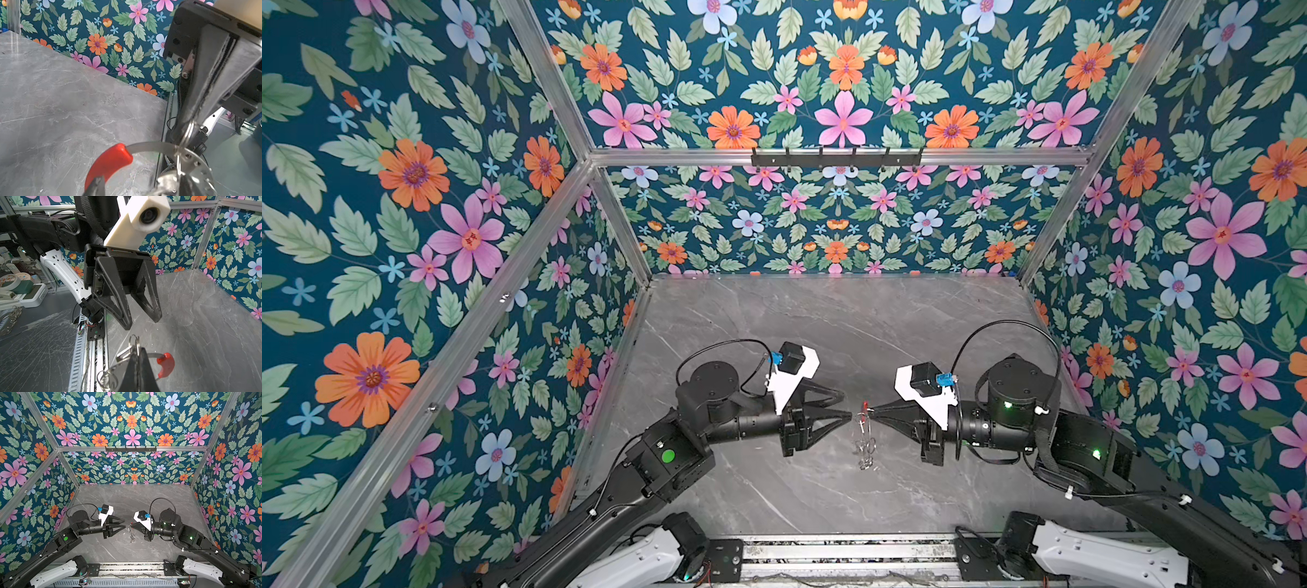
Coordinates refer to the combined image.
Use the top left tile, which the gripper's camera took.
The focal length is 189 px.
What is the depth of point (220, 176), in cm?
55.3
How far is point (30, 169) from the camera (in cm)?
40.7
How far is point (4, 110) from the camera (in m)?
0.491
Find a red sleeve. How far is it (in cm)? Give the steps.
Position in the image: (108, 164)
Opposite edges: (97, 158), (111, 176)
Span in pixels = sqrt((111 - 97)^2 + (176 - 158)^2) = 23 px
Physical span ≈ 1.5 cm
Depth = focal length * physical span / span in pixels = 189 * 1.5 / 23 = 12.3 cm
